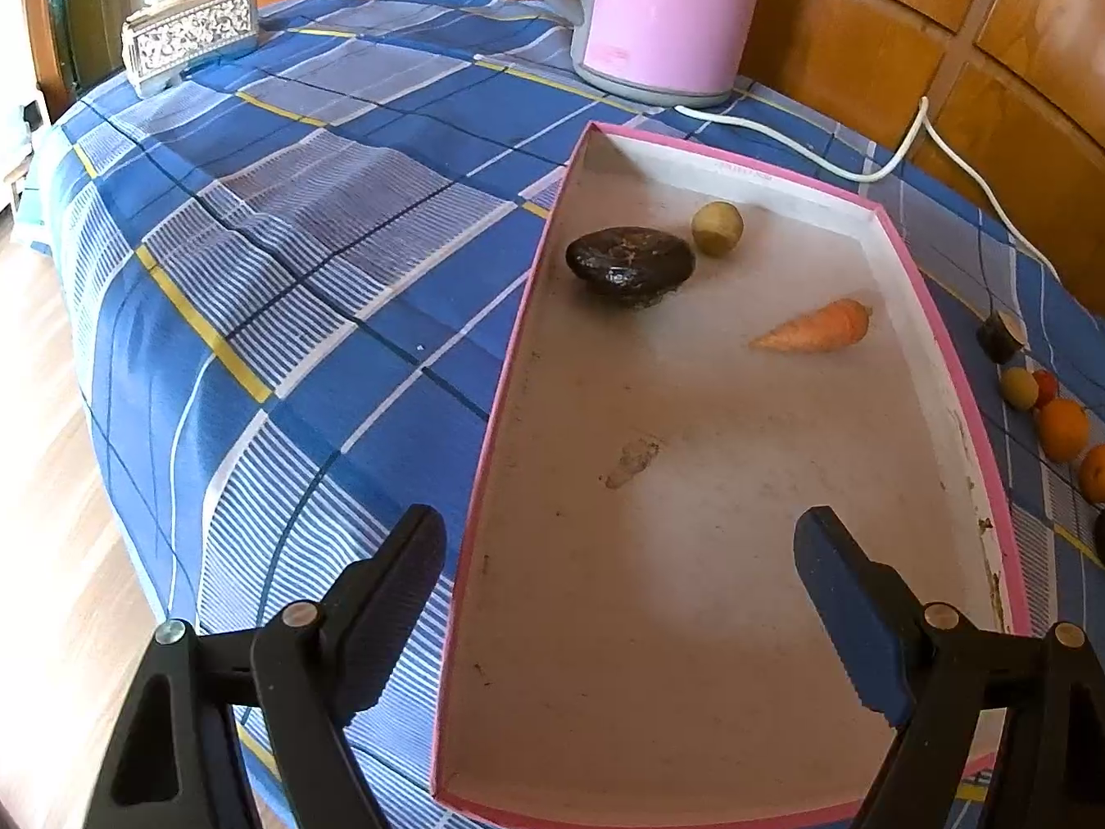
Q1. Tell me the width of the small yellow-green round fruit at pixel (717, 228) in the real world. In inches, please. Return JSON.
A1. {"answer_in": 1.0}

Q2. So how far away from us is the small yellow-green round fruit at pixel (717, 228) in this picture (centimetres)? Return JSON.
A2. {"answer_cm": 23.4}

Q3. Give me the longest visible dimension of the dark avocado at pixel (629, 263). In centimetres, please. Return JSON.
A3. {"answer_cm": 5.1}

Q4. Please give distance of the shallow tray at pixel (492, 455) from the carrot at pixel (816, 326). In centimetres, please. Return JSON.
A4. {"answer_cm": 15.2}

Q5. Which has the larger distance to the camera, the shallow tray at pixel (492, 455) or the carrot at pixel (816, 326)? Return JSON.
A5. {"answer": "carrot"}

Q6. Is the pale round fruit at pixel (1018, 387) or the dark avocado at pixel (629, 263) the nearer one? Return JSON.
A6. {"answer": "dark avocado"}

